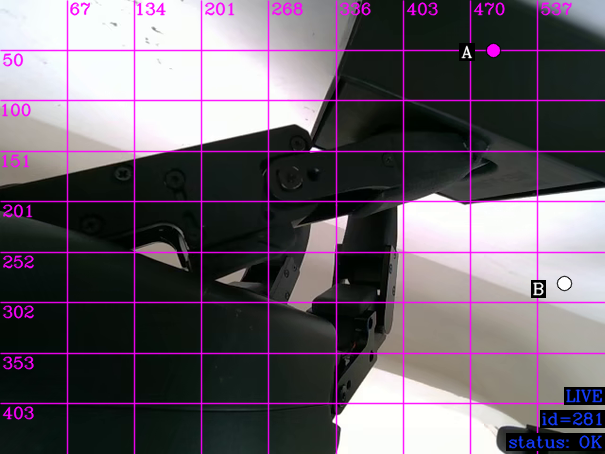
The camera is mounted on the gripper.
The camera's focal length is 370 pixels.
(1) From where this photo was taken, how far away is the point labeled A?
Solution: The point labeled A appears at a camera distance of 9.7 centimetres.
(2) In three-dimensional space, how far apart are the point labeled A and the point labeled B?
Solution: The estimated distance from the point labeled B to the point labeled A is 43.1 centimetres.
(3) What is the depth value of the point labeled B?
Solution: The depth of the point labeled B is 43.1 centimetres.
